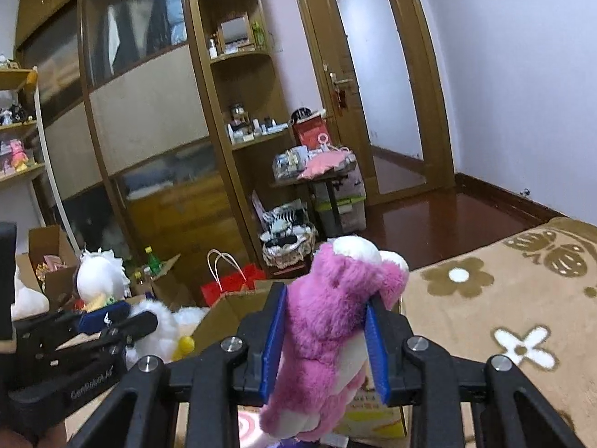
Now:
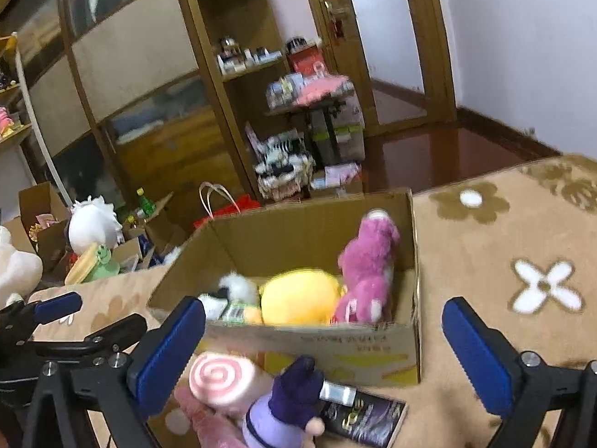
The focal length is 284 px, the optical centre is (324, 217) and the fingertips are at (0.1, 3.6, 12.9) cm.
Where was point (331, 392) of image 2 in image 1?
[329, 439]
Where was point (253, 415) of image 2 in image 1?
out of view
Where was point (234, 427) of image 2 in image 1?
out of view
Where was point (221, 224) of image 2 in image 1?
[236, 299]
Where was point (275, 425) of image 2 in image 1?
out of view
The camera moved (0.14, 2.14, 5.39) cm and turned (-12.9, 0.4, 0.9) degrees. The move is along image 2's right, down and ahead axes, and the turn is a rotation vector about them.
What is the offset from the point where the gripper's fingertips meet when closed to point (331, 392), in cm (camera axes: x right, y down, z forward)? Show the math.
Match in image 1: (329, 439)
Lens distortion: too large to triangulate
Estimated depth ~ 16.0 cm
Right of the camera ~ 0.5 cm
Down from the camera ~ 11.4 cm
From the fingertips = (right, down, depth) - fingertips = (0.5, 11.4, 16.0) - (0.1, 3.6, 12.9) = (0.4, 7.8, 3.1) cm
Is that point where the fingertips would close? no
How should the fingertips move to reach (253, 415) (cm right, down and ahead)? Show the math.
Match in image 1: out of view, so can't triangulate
Estimated depth ~ 17.1 cm
Right of the camera ~ -5.4 cm
Down from the camera ~ 14.9 cm
From the fingertips = (right, down, depth) - fingertips = (-5.4, 14.9, 17.1) - (0.1, 3.6, 12.9) = (-5.5, 11.3, 4.2) cm
Is that point where the fingertips would close? no
